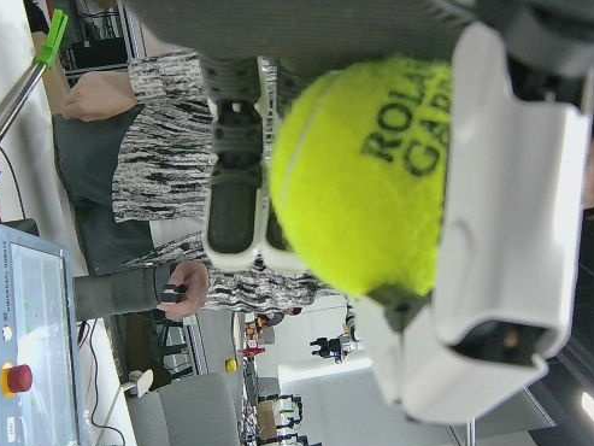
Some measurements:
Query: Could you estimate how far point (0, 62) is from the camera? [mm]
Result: Roughly 926 millimetres.
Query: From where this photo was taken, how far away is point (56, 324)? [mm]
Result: Roughly 764 millimetres.
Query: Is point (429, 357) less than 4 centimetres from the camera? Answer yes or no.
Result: No.
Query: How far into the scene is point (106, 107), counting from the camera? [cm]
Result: Roughly 109.5 centimetres.
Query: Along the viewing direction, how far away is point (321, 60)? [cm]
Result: Roughly 10.6 centimetres.
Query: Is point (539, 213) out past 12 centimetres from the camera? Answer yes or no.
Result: No.
